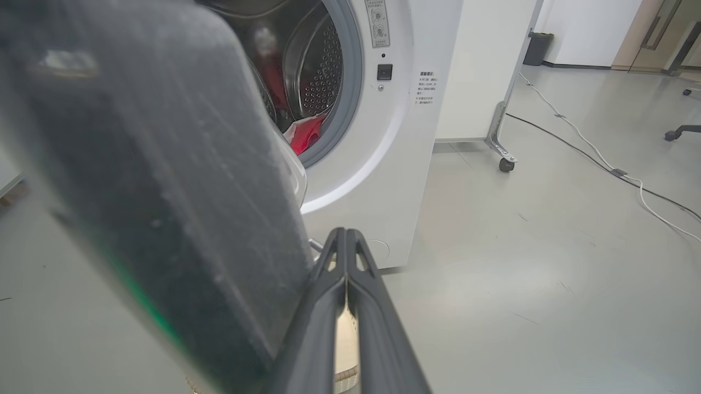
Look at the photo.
Let me know the depth of the surface at (176, 378).
1) 0.941m 2) 0.437m

2) 0.437m

distance from the surface at (484, 287) to the surface at (176, 378)?
1) 0.143m 2) 0.619m 3) 0.297m

2) 0.619m

Which is at less depth: the surface at (596, 235) or the surface at (484, 287)?
1) the surface at (596, 235) 2) the surface at (484, 287)

2) the surface at (484, 287)

How far is the surface at (511, 104) from me, looking through this camera?
1) 5.095m 2) 1.585m 3) 2.842m

2) 1.585m

I need to know which of the surface at (390, 187) and the surface at (536, 268) is farther from the camera.
1) the surface at (390, 187) 2) the surface at (536, 268)

2) the surface at (536, 268)

